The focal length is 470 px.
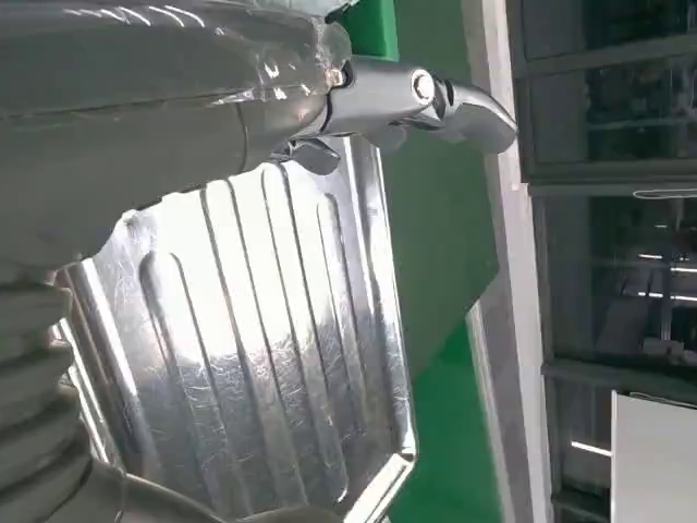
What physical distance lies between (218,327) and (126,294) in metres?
0.05

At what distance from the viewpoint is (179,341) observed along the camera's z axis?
24.1cm

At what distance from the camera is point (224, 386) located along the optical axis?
0.26m

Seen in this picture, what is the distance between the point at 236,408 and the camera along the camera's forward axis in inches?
10.59

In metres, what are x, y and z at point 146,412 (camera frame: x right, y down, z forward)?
(-0.094, 0.071, 0.228)

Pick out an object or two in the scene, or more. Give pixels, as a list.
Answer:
- tray [251,349]

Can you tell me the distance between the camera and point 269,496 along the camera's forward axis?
0.938ft

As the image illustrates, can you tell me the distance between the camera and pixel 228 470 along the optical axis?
26.3cm

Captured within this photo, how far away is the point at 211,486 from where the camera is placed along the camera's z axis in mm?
254

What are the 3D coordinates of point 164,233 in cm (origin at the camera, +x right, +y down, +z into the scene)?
(-8.8, -1.3, 23.5)

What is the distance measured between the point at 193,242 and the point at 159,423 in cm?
9.0

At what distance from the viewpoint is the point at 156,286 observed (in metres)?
0.23

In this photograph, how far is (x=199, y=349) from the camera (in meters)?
0.25
